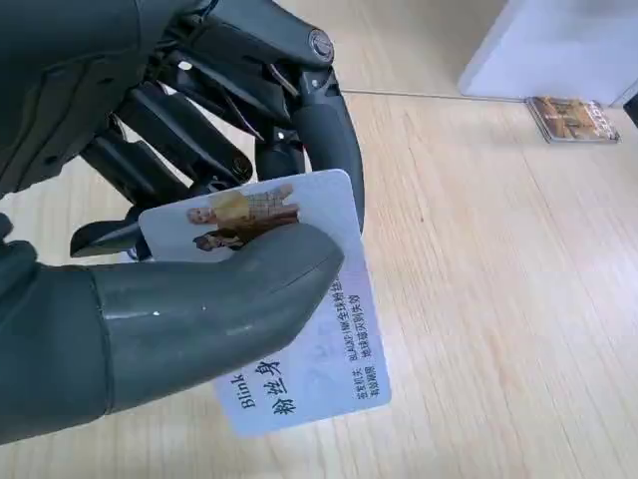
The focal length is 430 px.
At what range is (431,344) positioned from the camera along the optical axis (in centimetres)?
27.8

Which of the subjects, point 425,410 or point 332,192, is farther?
point 425,410

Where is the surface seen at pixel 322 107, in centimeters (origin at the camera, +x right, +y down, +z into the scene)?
(0.1, -4.4, 14.5)

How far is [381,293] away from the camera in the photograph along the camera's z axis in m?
0.287

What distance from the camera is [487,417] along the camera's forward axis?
26.4 centimetres

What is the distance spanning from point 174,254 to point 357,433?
160 millimetres

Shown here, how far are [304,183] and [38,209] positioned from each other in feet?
0.699

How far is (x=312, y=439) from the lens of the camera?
229 millimetres

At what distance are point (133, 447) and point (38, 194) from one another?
163mm

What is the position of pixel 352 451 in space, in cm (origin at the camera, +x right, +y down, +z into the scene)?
(1.8, 11.4, 23.2)

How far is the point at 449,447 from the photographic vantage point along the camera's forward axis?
0.812 ft

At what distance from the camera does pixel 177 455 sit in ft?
0.687

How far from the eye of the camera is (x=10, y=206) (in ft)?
0.829

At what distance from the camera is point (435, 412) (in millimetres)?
256

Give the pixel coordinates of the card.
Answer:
(321,355)

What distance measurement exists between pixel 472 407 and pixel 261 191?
213 mm
